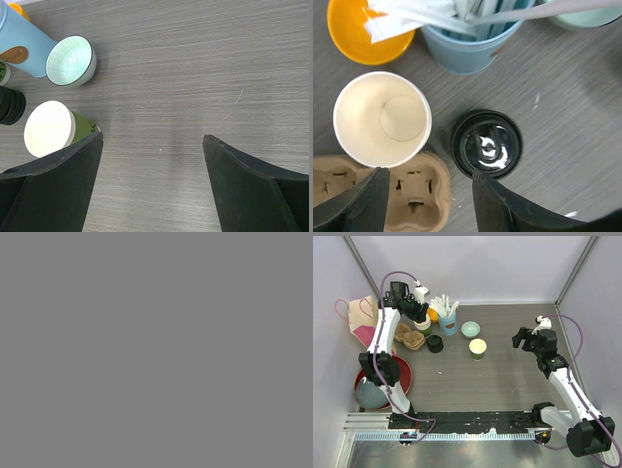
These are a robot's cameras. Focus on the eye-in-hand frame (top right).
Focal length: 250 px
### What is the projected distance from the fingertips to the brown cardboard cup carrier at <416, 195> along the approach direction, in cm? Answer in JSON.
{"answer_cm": 8.6}

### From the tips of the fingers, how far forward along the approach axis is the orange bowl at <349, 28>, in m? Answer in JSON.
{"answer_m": 0.243}

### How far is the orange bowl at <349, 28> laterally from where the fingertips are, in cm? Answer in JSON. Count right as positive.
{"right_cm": -10.8}

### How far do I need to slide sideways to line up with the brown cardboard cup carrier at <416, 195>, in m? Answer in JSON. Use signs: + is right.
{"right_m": -0.023}

